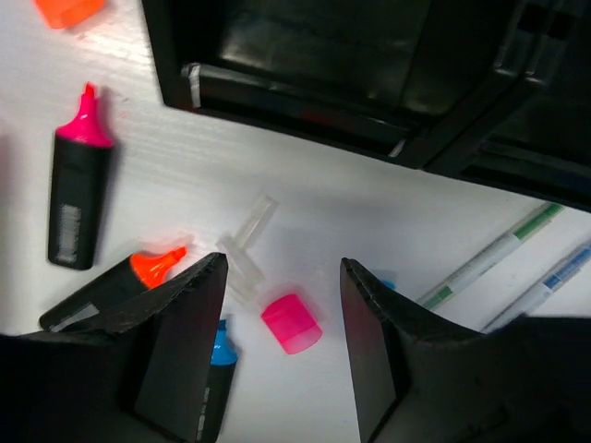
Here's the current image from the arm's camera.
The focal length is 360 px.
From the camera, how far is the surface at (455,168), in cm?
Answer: Depth: 16.3 centimetres.
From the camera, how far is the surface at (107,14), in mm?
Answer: The depth is 169 millimetres.
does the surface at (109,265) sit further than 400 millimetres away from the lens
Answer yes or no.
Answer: no
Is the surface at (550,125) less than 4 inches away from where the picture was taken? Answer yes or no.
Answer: no
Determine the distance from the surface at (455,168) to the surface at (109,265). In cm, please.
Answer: Close to 19.2 centimetres.
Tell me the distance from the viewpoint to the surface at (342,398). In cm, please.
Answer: Depth: 24.9 centimetres.
